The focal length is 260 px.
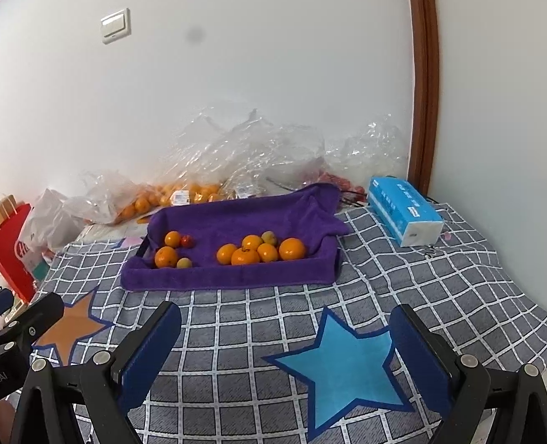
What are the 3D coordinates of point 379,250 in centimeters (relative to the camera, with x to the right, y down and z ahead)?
(16.8, 4.5, 38.2)

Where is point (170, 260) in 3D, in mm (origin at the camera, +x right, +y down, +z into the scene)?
(-168, 61, 390)

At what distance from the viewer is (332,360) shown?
25.0 centimetres

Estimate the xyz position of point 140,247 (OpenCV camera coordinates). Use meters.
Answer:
(-0.239, 0.044, 0.416)

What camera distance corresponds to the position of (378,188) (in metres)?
0.458

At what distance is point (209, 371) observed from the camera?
24.7 cm

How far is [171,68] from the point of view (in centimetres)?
50.6

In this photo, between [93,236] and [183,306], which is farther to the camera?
[93,236]

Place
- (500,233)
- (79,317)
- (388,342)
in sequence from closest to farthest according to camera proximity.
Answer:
(388,342), (79,317), (500,233)

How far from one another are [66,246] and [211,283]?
425 mm

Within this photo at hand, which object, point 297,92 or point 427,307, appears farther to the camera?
point 297,92

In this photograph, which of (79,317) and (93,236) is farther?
(93,236)

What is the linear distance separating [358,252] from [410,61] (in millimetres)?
542

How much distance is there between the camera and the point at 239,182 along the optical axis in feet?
1.800

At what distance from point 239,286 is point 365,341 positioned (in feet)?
0.624

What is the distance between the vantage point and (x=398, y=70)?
530 mm

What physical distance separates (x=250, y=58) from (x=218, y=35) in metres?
0.100

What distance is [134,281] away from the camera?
1.186ft

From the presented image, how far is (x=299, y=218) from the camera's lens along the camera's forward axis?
1.580 feet

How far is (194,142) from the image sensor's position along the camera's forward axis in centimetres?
55.5

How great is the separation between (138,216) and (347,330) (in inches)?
21.37

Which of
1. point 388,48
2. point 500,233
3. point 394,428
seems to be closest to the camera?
point 394,428

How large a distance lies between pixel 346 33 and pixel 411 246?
0.516 metres
